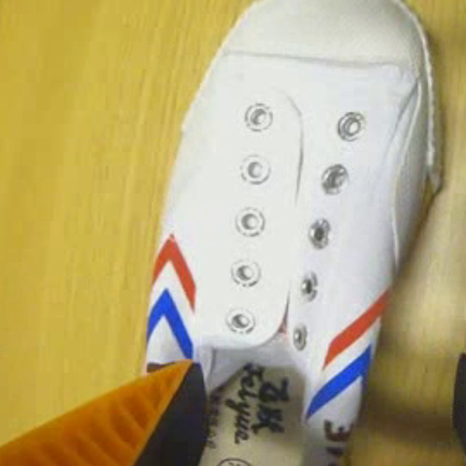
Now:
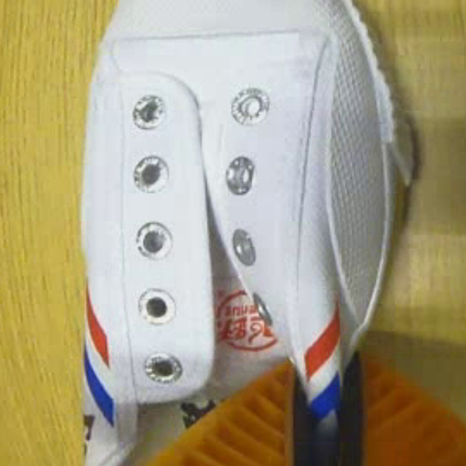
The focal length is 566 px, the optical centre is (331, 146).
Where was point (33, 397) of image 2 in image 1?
hidden
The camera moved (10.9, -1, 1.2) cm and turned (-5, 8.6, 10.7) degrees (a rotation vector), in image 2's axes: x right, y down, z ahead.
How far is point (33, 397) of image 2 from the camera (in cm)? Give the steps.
Same point in image 1: hidden, so can't triangulate
Depth by eye: about 19.0 cm
